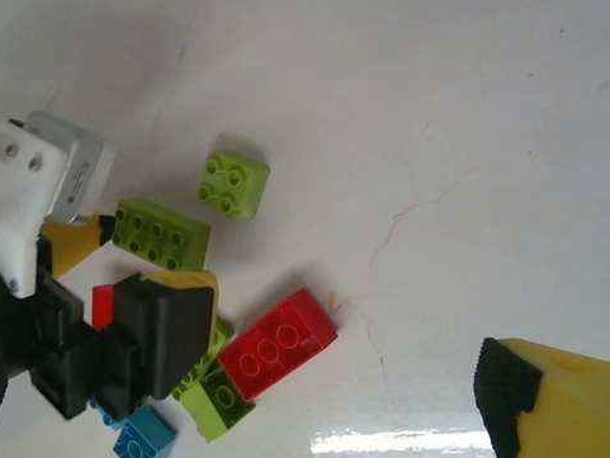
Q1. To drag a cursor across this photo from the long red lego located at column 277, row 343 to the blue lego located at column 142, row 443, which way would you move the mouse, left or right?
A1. left

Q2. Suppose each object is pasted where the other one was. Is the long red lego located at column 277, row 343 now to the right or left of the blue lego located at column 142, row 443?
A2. left

